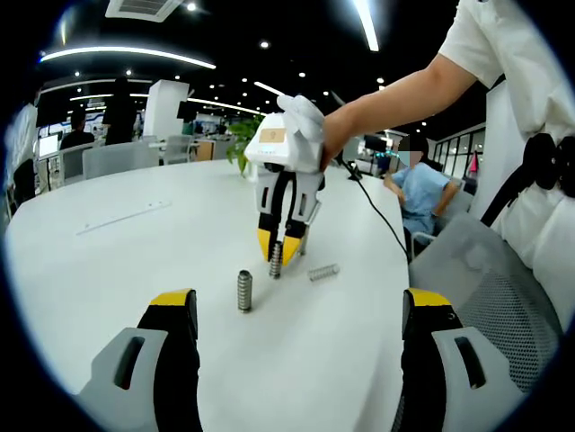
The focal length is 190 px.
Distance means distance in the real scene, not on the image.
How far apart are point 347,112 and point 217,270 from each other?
0.949 feet

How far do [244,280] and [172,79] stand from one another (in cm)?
648.3

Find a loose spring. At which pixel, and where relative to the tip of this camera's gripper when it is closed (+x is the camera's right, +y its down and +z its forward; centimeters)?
(323, 271), offset (4.2, 3.6, 16.7)

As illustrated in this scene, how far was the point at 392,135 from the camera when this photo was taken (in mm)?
5017

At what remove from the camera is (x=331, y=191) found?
2.759 feet

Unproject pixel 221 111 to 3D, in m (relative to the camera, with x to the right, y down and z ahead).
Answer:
(-2.534, -3.430, 5.582)

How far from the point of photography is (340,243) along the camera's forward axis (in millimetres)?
394

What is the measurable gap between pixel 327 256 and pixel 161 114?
5.93 metres

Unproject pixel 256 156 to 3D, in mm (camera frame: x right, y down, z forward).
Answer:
(-36, -52, 173)

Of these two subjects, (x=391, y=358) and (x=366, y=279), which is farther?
(x=366, y=279)

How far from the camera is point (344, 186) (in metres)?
1.00

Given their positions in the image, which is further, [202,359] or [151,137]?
[151,137]

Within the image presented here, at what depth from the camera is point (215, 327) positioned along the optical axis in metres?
0.16

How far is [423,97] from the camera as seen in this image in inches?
7.67

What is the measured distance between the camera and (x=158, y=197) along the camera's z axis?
18.00 inches

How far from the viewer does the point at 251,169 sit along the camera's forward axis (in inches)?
30.15

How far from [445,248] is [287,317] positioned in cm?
29.3

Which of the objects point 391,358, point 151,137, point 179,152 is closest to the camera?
point 391,358
